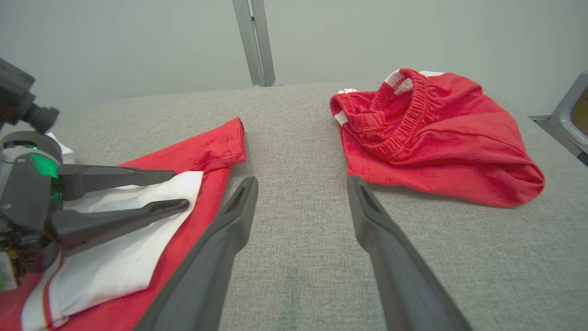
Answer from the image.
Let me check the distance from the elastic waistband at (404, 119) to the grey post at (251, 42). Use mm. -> Looks like 528 millimetres.
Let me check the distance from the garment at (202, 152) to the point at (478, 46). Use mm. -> Looks like 739 millimetres.
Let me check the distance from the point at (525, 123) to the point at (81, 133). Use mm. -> Looks like 585 millimetres.
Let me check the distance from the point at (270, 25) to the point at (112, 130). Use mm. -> Looks like 448 millimetres.
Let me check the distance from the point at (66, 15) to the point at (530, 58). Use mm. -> Looks like 1243 millimetres.
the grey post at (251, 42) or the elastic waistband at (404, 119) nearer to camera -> the elastic waistband
